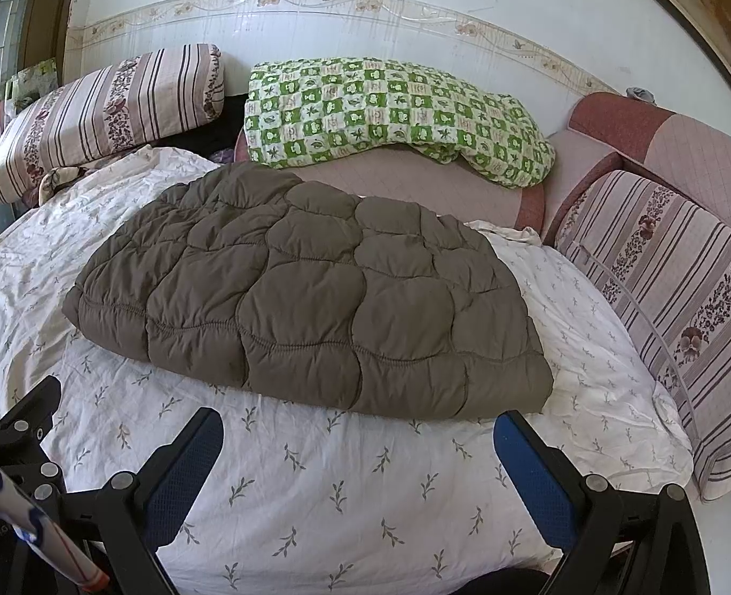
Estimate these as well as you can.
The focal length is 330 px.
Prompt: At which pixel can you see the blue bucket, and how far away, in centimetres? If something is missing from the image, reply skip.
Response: skip

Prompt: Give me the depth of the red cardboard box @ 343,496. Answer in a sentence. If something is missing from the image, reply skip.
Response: skip

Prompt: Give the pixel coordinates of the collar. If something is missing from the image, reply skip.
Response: skip

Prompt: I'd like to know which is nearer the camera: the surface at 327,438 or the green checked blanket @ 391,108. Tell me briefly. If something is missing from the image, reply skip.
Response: The surface at 327,438, I think.

